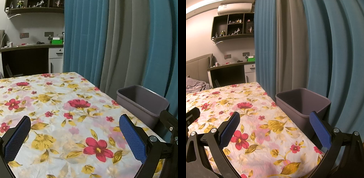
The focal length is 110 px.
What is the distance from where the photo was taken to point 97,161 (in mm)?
215

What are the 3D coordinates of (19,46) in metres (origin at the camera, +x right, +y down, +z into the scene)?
(-0.904, -0.567, 1.154)

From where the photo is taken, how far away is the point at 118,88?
704 mm

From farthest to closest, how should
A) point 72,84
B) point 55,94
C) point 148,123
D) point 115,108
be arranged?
point 72,84, point 55,94, point 115,108, point 148,123

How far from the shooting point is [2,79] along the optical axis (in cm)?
54.8

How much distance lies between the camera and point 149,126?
359 millimetres

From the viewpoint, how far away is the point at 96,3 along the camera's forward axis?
679 mm

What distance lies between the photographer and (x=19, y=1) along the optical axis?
3.505 feet

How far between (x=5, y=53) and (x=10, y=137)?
163.2 cm

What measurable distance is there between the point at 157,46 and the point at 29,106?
65.1cm

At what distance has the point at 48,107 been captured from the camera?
383 millimetres

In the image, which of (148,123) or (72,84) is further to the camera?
(72,84)

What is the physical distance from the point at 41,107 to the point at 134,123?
0.344 metres

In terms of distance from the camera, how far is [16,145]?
63 millimetres

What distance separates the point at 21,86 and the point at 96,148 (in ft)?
1.588

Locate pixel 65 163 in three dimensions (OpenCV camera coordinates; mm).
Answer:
(-47, 166, 198)

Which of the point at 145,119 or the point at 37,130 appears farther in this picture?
the point at 145,119

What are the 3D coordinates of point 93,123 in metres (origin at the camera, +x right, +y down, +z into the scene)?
(0.017, 0.109, 0.339)

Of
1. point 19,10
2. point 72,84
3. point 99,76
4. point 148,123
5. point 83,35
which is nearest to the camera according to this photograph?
point 148,123

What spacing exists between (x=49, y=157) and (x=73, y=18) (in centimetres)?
129.3

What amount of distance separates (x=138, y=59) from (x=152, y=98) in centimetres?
22.7

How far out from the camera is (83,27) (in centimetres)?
91.5
